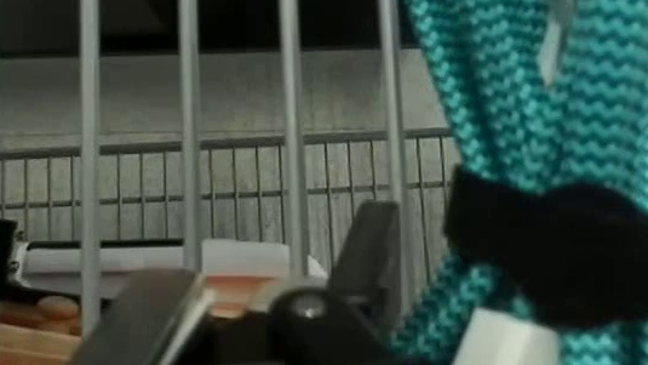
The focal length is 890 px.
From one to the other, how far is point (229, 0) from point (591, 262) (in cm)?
82.5

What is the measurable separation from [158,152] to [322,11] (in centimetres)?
22.1

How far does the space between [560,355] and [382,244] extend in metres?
0.034

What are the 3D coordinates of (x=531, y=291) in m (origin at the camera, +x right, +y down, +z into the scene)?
(0.031, 0.016, 0.133)

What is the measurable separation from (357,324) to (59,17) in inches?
33.30

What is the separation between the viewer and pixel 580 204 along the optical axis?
0.131 m

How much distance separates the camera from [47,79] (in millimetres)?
927

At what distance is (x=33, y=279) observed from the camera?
1.990 ft

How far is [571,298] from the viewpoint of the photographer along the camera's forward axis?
131mm

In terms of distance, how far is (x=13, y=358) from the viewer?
1.567 ft

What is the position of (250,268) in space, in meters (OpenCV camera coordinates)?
(-0.050, 0.059, 0.614)

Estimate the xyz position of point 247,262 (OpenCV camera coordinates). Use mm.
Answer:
(-52, 55, 619)

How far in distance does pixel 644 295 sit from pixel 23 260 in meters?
0.545

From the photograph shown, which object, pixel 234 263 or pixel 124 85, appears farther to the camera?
pixel 124 85

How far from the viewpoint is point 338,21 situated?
3.004ft

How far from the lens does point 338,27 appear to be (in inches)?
36.03

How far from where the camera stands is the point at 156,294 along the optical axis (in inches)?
4.87

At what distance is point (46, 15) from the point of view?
0.903 m

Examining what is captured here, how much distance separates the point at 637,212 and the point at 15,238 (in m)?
0.561
